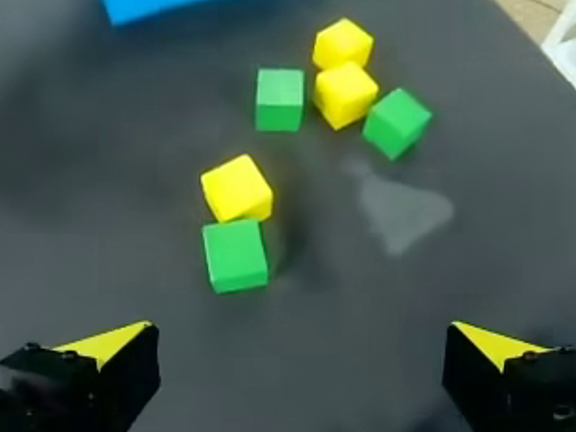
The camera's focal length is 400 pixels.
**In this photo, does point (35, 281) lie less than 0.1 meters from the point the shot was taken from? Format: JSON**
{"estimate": false}

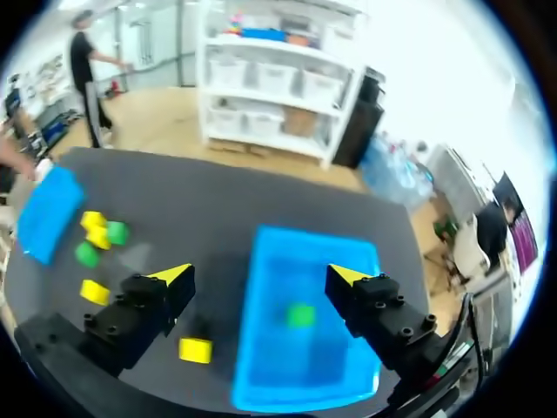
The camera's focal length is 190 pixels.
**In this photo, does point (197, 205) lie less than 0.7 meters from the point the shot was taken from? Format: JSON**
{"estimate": true}

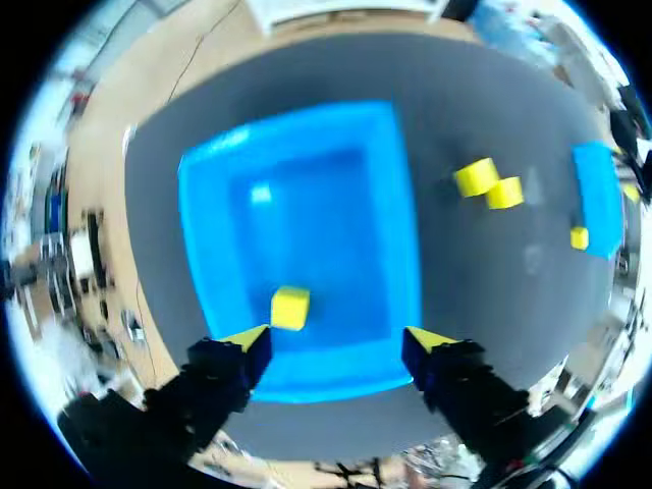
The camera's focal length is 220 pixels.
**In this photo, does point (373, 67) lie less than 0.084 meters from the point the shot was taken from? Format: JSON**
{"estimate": false}

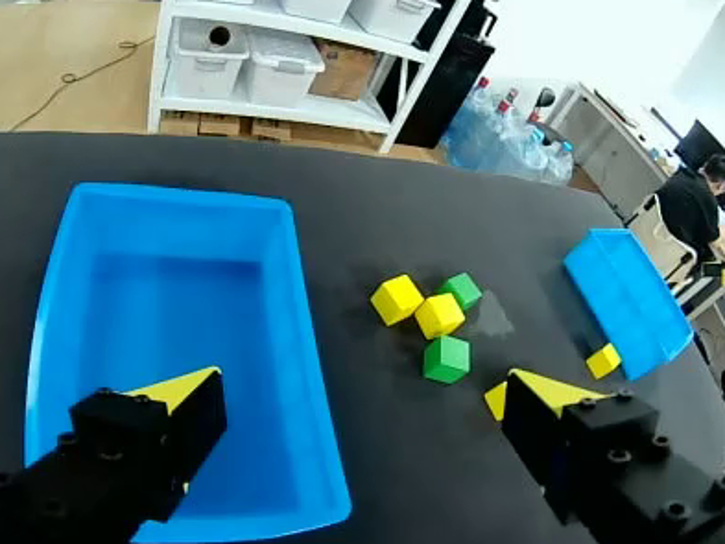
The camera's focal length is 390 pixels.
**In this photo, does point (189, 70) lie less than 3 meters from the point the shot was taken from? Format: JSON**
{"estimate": true}

